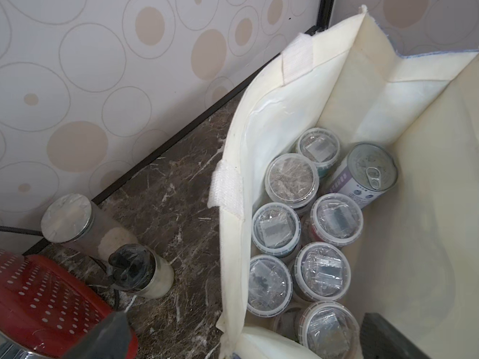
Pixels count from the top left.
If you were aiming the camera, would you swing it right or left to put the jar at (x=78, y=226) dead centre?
Left
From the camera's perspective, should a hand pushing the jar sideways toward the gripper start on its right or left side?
Left
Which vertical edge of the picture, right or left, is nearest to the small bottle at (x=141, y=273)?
Left
